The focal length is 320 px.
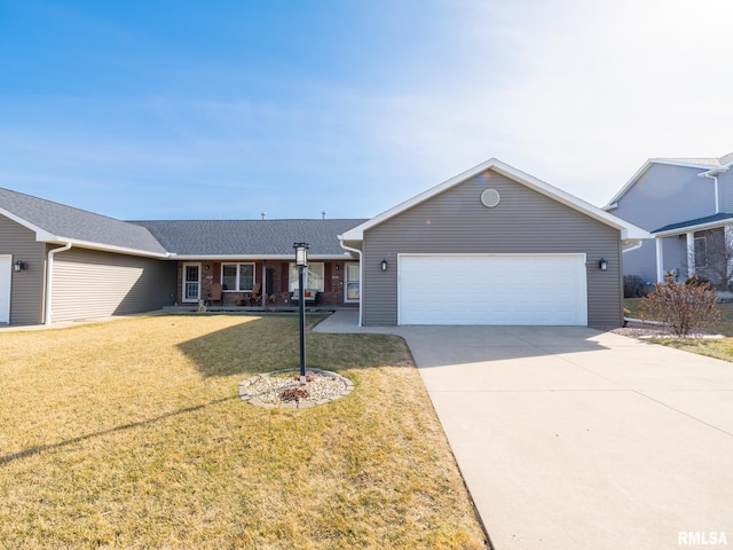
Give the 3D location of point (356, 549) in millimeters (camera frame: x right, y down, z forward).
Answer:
(-53, 1483, 1737)

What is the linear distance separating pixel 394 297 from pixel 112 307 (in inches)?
430

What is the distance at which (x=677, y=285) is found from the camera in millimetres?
7977

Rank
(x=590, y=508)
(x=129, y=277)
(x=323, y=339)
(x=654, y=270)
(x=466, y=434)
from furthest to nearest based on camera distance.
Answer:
(x=654, y=270)
(x=129, y=277)
(x=323, y=339)
(x=466, y=434)
(x=590, y=508)

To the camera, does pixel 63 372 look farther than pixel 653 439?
Yes

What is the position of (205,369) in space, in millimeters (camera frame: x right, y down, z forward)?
(-2520, 1480, 5031)

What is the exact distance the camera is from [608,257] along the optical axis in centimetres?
933

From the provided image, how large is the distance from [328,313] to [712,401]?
11126mm

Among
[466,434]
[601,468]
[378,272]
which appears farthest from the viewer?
[378,272]

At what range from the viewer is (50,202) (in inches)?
492

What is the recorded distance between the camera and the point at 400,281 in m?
9.59

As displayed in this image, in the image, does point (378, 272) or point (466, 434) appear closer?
point (466, 434)

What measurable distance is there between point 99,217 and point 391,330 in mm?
13959

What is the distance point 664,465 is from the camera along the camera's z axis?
251 cm

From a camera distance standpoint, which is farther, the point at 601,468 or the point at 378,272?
the point at 378,272

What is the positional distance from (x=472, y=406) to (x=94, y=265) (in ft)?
44.5

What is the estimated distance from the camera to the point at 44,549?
1756mm

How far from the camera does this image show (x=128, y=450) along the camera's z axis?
2.72 meters

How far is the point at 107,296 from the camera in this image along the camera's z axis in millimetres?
12047

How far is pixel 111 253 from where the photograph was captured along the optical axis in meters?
12.2

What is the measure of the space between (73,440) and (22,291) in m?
10.7

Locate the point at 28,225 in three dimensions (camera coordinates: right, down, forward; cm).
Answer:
(-1020, -150, 968)

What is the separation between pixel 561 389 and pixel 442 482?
2.78 meters
